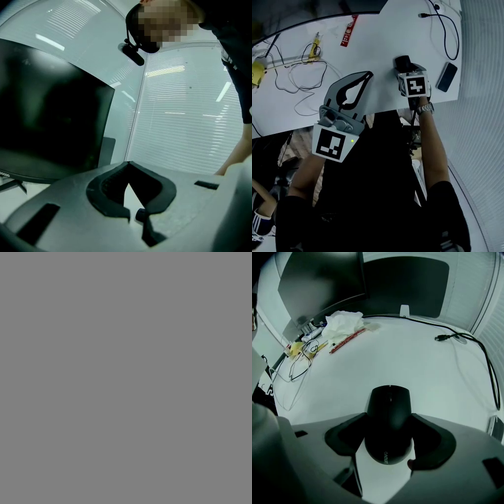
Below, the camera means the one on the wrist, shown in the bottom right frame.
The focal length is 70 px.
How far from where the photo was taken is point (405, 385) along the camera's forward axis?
0.430 ft

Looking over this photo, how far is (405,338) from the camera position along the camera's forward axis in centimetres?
18.8

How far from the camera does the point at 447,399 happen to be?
0.098 meters

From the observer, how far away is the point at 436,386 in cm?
11.5

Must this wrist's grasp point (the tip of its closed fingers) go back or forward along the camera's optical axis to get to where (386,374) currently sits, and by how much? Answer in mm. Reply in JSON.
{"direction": "forward", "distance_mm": 44}

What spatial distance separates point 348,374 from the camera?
0.569 ft

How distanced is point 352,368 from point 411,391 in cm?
14.3

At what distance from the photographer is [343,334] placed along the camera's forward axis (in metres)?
0.240

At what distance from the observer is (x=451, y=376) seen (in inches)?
4.43

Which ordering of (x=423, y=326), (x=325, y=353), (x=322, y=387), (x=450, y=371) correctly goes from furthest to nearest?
(x=325, y=353)
(x=423, y=326)
(x=322, y=387)
(x=450, y=371)

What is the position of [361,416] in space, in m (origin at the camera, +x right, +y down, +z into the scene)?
(-0.020, 0.044, 0.080)

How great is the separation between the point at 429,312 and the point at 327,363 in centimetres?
41.7

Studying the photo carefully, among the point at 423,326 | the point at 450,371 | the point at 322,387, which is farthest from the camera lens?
the point at 423,326

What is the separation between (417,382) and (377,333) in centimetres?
19.7

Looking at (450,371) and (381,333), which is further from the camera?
(381,333)

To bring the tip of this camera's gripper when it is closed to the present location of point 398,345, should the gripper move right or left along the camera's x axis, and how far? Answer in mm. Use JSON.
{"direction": "right", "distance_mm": 43}

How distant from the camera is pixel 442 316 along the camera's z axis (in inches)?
7.62

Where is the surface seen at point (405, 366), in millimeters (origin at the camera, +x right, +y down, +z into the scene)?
(58, -26, 149)

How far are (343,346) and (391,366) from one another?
180 millimetres

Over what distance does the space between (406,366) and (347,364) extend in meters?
0.146

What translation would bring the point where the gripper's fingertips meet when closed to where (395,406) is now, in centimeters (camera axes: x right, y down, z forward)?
(1.1, -1.9, -2.5)

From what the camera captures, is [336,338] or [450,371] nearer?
[450,371]

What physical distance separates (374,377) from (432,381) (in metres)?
0.117

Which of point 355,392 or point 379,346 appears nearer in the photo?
point 355,392

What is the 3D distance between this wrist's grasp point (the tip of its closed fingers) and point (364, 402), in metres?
0.046

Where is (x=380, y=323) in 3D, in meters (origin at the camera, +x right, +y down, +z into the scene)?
(0.005, -0.212, 0.252)

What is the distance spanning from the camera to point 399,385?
134 mm
